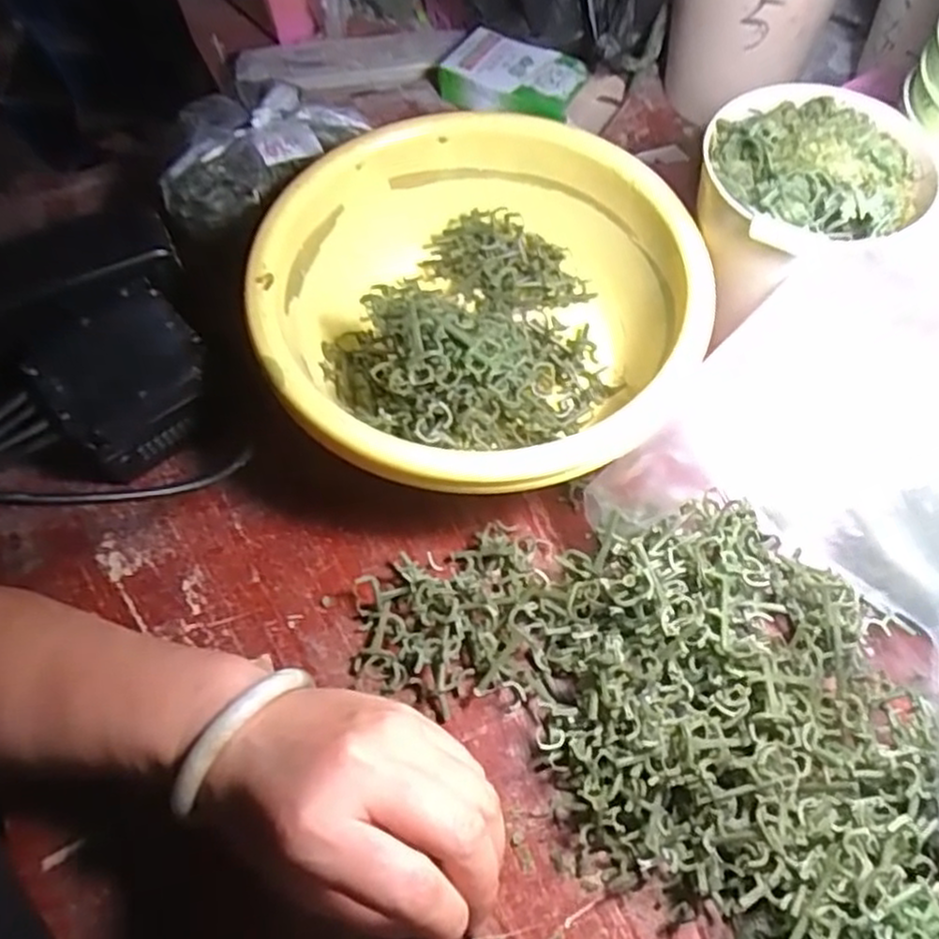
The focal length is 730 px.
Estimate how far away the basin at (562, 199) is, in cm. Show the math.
Edge pixels: (244, 303), (716, 303)
Physical size ≈ 26.1 cm
Apparent size = 716 − 244 = 472 px
Distance = focal length × physical size / apparent size = 730 × 26.1 / 472 = 40.4 cm
